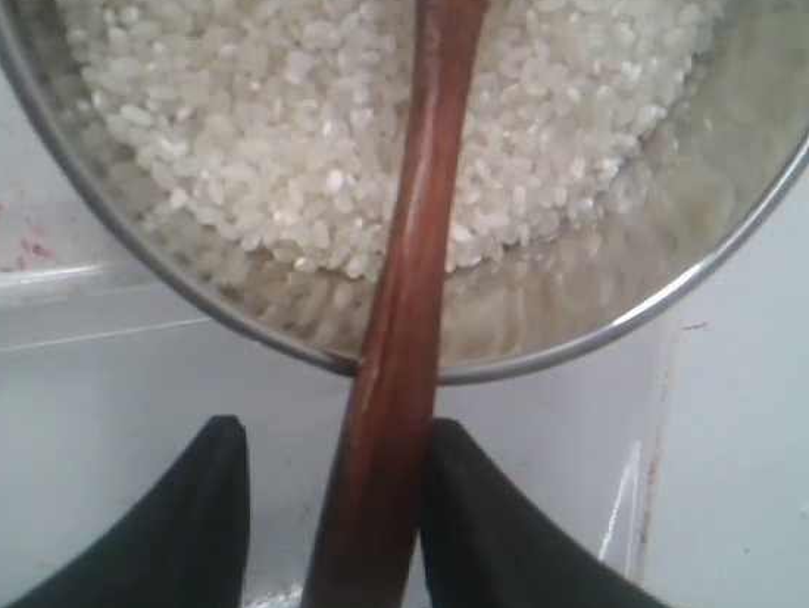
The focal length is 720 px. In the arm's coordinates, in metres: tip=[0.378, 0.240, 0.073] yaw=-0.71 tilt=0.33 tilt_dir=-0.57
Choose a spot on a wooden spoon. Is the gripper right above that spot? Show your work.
Wooden spoon: at (362, 552)
Spot straight below the gripper: (333, 502)
Gap right in the image ≈ 0.001 m
Gap up in the image ≈ -0.001 m
Image right, in the arm's axes = (cos(yaw), sin(yaw)) = (cos(-0.71), sin(-0.71)) = (0.758, -0.652)
Image up, in the arm's axes = (-sin(yaw), cos(yaw)) = (0.652, 0.758)
Move = gap right × image right + gap up × image up = 0.001 × (0.758, -0.652) + (-0.001) × (0.652, 0.758) = (0.000, -0.001) m
New position = tip + move = (0.378, 0.240) + (0.000, -0.001) = (0.378, 0.239) m
Distance to move = √(0.000² + (-0.001)²) = 0.001 m
Lined up (within 0.02 m)? 0.001 < 0.02, so yes
